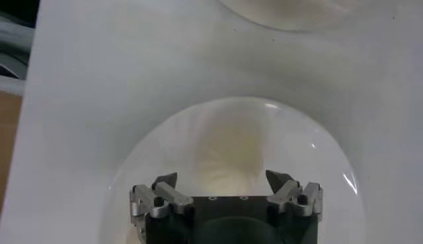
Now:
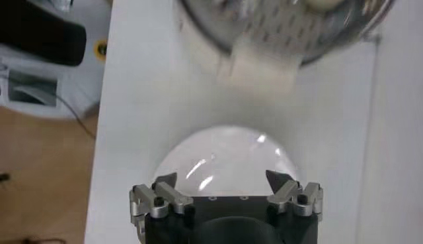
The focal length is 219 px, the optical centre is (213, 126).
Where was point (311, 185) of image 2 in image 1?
on the gripper
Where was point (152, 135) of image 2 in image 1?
[120, 106]
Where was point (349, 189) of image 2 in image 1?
out of view
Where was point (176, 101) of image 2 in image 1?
[165, 52]
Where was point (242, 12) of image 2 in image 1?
out of view
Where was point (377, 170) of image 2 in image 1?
out of view
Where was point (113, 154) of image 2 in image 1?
[51, 133]
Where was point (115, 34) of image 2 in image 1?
out of view
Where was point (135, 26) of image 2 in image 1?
out of view
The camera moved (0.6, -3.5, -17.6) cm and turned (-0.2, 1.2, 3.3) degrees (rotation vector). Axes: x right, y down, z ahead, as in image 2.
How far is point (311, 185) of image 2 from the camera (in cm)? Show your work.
In image 1: it moves with the camera, so can't triangulate
Depth ≈ 17.5 cm
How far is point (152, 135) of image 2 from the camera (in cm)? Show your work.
In image 1: (120, 106)
Lens distortion: small
Corrected for the turn = (120, 106) rotated by (0.2, -1.2, -3.3) degrees = (113, 111)
Shift in x = 113 - 152 = -39 px
Pixels from centre = 113 - 213 = -100 px
Depth = (focal length · move right - pixels from centre · move ahead) / shift = (219 · 0.6 - (-100) · (-17.6)) / (-39) = (131.4 - 1760) / (-39) = -1628.6 / (-39) = 41.8 cm
